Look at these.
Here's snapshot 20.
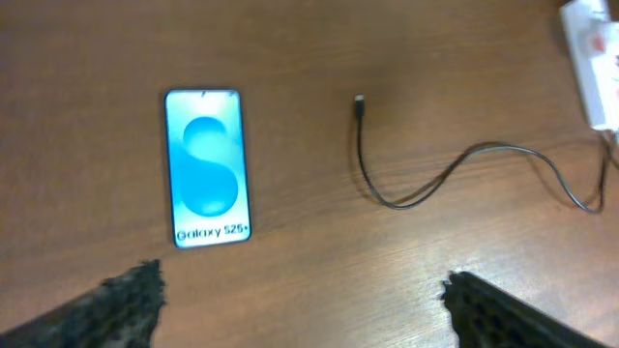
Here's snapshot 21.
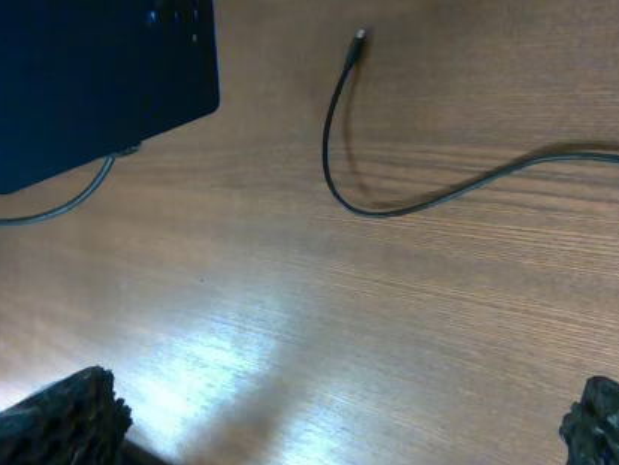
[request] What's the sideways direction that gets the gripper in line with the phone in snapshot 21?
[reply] Left.
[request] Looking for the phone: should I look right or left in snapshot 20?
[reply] Left.
